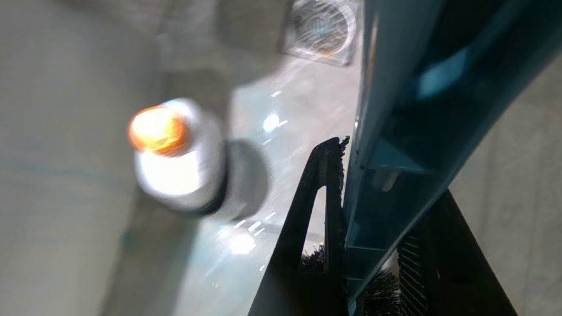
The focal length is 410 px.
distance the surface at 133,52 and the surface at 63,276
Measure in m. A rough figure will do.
0.29 m
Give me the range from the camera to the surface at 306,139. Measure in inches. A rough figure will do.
21 in
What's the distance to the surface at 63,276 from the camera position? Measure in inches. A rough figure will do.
19 in
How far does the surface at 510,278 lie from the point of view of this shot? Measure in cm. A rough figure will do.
50 cm
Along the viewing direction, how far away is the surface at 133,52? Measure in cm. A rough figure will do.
57 cm
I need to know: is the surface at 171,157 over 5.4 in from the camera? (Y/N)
Y
